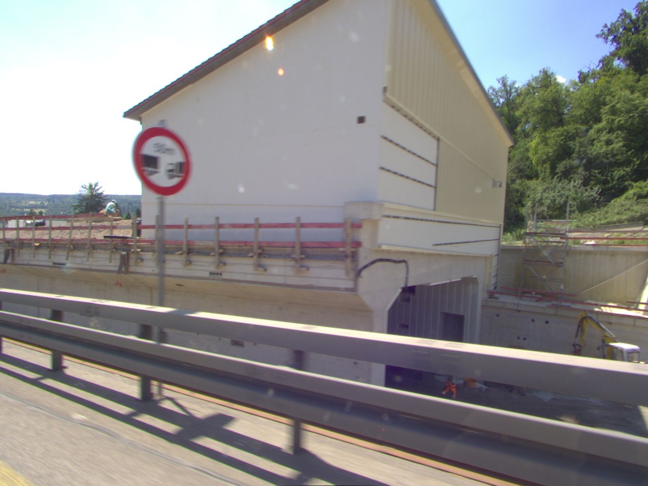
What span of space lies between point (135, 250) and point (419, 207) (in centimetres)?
1046

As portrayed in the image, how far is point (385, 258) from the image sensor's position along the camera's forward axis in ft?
38.8

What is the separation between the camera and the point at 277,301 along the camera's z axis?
1311 cm

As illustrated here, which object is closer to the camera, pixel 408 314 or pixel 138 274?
pixel 138 274

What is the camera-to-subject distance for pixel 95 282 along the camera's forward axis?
742 inches

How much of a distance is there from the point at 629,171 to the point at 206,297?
59.2 metres

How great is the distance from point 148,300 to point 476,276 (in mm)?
18488

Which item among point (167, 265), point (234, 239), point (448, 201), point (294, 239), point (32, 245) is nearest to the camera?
point (294, 239)

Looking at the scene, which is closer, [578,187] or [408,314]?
[408,314]

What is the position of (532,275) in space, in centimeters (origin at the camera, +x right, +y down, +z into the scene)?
(1583, 239, 2987)

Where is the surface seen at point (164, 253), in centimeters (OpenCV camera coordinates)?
(-571, 36, 1434)

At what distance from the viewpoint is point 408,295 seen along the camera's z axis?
28.4m

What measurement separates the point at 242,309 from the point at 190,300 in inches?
106

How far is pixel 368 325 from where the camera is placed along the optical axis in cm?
1133

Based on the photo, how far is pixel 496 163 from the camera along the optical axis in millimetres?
26345

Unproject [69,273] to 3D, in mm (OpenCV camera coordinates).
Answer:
(-12151, 1427, 19082)

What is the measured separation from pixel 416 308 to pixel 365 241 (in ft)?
61.8

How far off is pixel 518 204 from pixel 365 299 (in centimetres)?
6319

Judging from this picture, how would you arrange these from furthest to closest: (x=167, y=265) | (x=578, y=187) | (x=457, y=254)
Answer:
(x=578, y=187)
(x=457, y=254)
(x=167, y=265)

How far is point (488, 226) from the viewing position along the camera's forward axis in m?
25.6

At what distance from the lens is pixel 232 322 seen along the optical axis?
14.1m

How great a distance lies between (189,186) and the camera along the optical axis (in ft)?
15.5

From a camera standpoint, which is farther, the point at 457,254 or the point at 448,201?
the point at 457,254
